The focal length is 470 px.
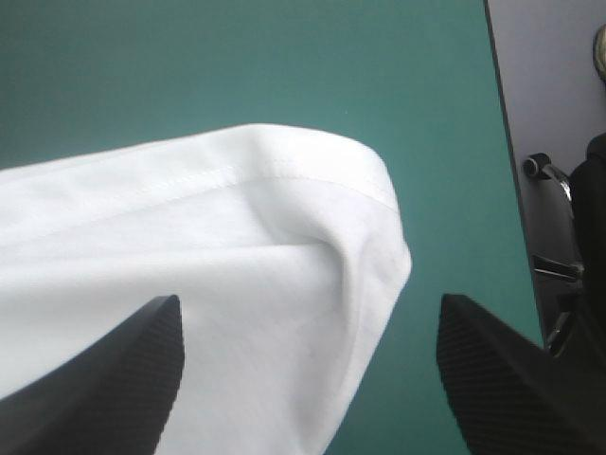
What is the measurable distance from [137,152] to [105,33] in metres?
0.054

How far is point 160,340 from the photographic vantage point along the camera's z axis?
0.105m

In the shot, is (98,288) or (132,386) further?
(98,288)

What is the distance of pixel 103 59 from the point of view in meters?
0.202

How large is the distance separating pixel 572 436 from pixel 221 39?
7.86 inches

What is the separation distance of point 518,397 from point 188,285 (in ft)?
0.463

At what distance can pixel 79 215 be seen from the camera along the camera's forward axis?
0.191m

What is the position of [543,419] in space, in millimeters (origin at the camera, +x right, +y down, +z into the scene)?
(37, 33, 72)

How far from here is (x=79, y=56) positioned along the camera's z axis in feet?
0.657

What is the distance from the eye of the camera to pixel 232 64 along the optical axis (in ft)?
0.705

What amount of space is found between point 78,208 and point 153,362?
0.112m

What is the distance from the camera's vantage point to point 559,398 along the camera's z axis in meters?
0.073

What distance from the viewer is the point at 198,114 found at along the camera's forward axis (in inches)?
8.18

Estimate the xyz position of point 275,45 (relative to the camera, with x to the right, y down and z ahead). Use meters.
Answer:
(-0.013, -0.075, 0.221)

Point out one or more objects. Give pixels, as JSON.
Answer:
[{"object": "T-shirt", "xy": [237, 217]}]

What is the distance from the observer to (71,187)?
0.627ft

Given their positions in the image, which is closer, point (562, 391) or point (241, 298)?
point (562, 391)
